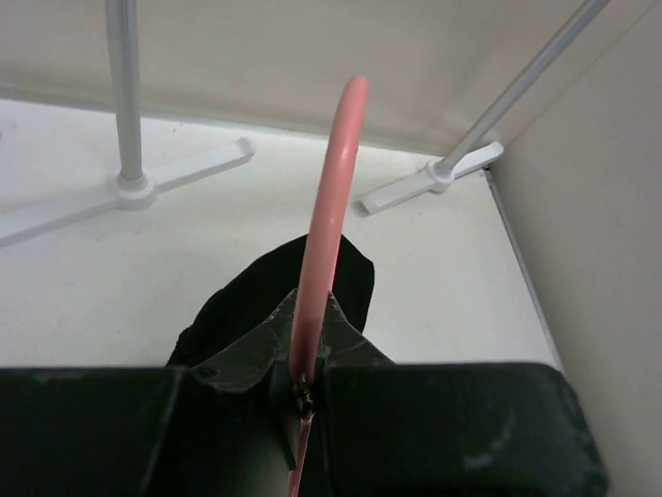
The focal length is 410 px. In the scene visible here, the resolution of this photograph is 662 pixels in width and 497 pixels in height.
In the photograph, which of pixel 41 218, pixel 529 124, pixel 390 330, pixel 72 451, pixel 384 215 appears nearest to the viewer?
pixel 72 451

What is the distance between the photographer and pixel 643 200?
58.6 centimetres

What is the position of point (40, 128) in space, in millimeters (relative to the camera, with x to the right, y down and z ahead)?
(-394, -169, 539)

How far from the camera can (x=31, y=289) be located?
44.6 cm

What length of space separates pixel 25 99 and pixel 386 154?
560mm

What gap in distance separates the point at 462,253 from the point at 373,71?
333 millimetres

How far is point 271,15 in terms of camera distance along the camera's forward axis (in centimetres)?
52.7

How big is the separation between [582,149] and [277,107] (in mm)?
517

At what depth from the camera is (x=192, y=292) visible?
0.507 m

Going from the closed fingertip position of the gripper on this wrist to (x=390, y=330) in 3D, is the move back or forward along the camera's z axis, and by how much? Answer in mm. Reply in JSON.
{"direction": "forward", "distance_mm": 429}

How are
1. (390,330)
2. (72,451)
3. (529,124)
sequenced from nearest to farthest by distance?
(72,451)
(390,330)
(529,124)

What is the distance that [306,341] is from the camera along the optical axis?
99 millimetres

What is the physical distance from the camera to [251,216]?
58.8 cm

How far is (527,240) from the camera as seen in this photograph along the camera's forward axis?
770mm

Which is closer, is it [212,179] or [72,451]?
[72,451]

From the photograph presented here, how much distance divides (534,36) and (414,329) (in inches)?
18.76

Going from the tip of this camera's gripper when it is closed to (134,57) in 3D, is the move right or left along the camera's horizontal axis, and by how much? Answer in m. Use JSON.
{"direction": "left", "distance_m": 0.167}

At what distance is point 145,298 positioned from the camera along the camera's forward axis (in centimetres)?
48.3

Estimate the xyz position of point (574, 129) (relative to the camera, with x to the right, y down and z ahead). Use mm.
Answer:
(415, -214, 691)

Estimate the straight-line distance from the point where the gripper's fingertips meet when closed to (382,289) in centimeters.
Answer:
46.6

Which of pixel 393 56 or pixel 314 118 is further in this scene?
pixel 314 118

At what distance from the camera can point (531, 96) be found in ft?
2.352

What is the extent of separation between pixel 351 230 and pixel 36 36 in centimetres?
49.0

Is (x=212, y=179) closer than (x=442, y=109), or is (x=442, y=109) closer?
(x=212, y=179)

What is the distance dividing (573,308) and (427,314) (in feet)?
0.905

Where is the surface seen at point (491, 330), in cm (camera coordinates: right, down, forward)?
(25.2, 12.2, 64.2)

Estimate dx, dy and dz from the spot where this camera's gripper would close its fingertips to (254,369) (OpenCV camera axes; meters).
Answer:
(-0.009, 0.006, -0.073)
